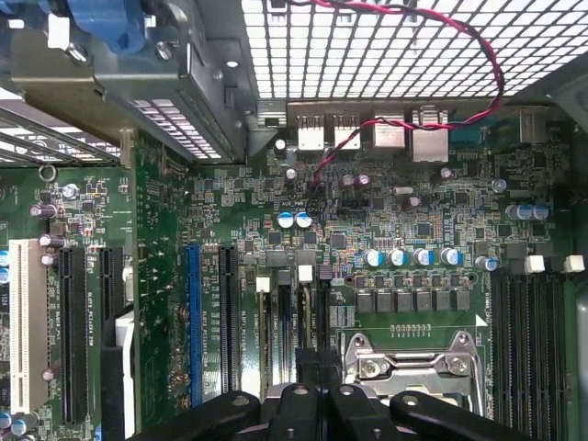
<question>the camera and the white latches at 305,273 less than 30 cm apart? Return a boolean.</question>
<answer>true</answer>
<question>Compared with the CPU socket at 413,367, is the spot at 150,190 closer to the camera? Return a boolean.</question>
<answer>true</answer>
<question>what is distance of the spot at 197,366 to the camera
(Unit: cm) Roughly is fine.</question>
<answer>19 cm from the camera.</answer>
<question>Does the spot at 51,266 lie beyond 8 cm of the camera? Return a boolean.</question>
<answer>true</answer>
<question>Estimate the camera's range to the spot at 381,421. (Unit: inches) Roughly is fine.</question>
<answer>4 in or so.</answer>
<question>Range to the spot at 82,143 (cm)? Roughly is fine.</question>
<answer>Maybe 15 cm.</answer>
